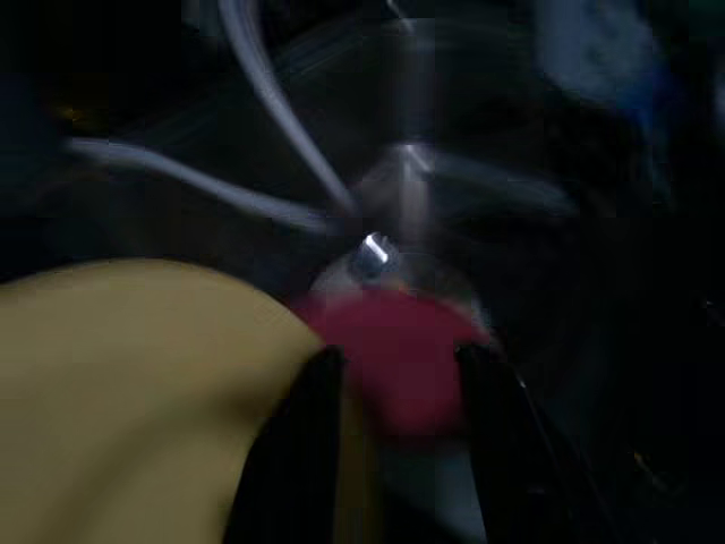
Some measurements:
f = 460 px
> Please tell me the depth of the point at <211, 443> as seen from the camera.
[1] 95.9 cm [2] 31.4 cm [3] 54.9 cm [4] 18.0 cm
4
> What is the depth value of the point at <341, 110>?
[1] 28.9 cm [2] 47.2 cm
2
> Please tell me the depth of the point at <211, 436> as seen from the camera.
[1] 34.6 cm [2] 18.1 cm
2
